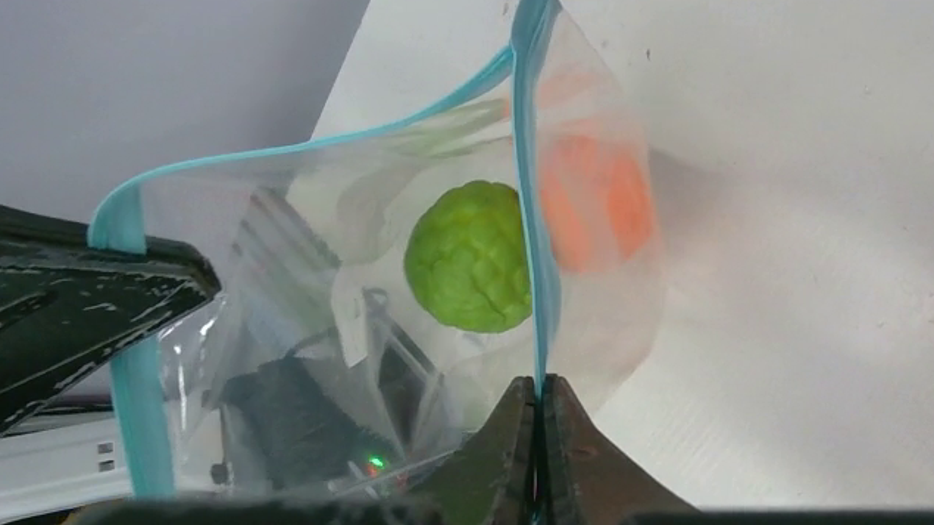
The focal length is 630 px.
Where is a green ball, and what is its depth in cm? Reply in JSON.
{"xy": [468, 278], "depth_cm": 27.4}
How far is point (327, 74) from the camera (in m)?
0.64
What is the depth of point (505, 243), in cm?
27.2
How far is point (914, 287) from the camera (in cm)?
30.9
